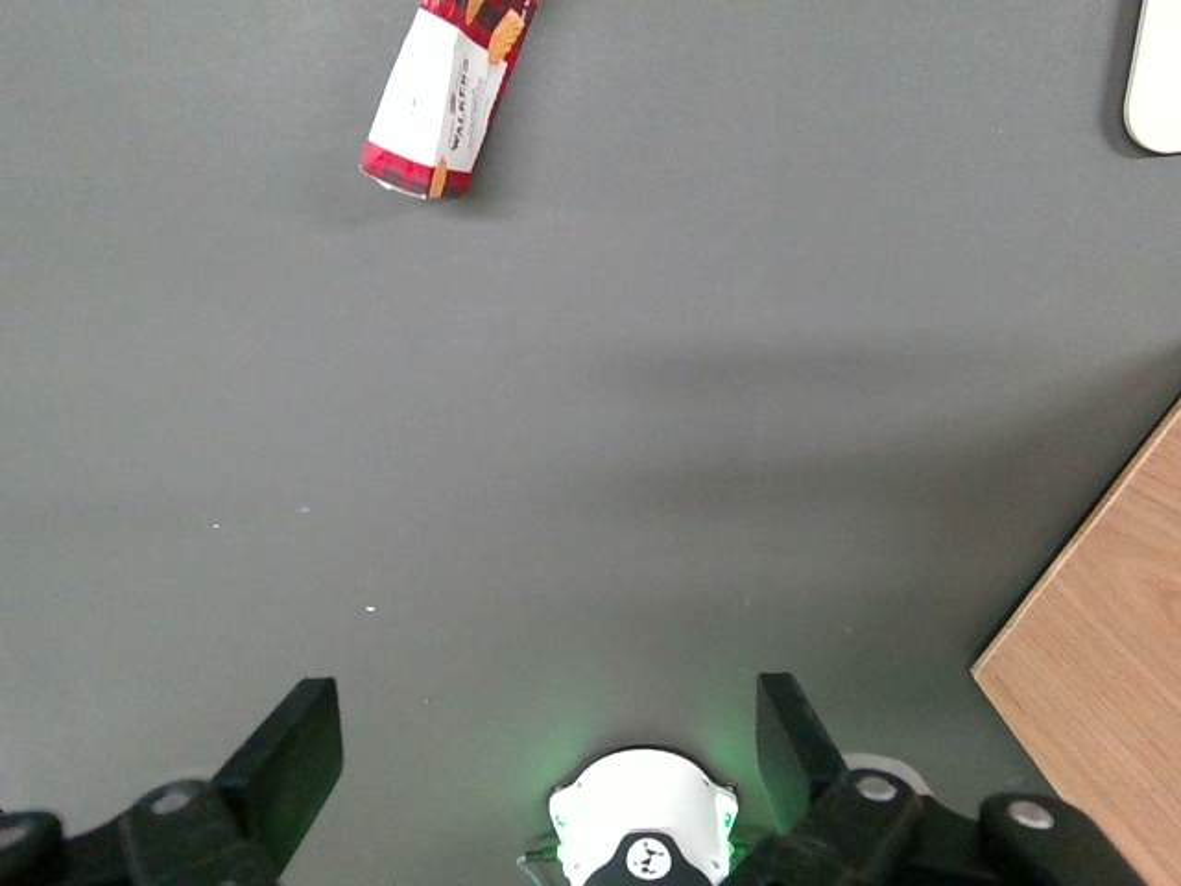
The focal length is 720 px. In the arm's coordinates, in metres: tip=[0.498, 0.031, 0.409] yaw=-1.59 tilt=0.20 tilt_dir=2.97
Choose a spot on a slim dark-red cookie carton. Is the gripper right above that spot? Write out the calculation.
Slim dark-red cookie carton: at (445, 95)
Where the gripper would land: (591, 331)
Offset right in the image ≈ -0.076 m
Offset up in the image ≈ 0.152 m
Image right, in the arm's axes = (cos(yaw), sin(yaw)) = (cos(-1.59), sin(-1.59)) = (-0.019, -1.000)
Image up, in the arm's axes = (-sin(yaw), cos(yaw)) = (1.000, -0.019)
Move = offset right * image right + offset up * image up = -0.076 * (-0.019, -1.000) + 0.152 * (1.000, -0.019) = (0.153, 0.073) m
New position = tip + move = (0.498, 0.031) + (0.153, 0.073) = (0.651, 0.104) m
Length of the move = sqrt(0.153^2 + 0.073^2) = 0.170 m
Lined up (within 0.02 m)? 0.170 >= 0.02, so no
